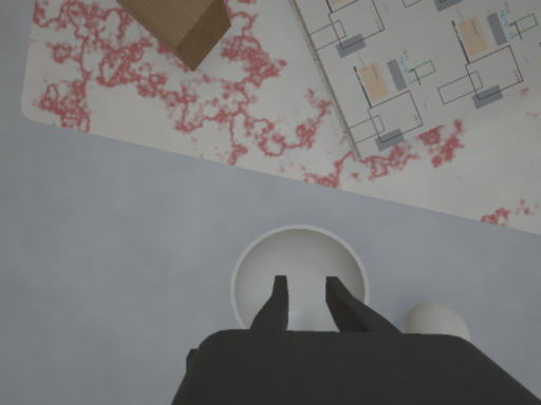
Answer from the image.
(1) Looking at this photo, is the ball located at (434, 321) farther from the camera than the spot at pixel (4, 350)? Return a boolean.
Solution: false
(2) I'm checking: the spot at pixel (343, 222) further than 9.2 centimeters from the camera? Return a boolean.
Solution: true
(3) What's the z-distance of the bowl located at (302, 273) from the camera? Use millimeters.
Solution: 197 millimeters, roughly.
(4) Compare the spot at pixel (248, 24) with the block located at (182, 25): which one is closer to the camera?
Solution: Pretty sure it's the block located at (182, 25).
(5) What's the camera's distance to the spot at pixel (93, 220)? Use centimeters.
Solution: The depth is 20.6 centimeters.
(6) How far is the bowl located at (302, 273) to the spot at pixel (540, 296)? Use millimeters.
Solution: Looks like 187 millimeters.
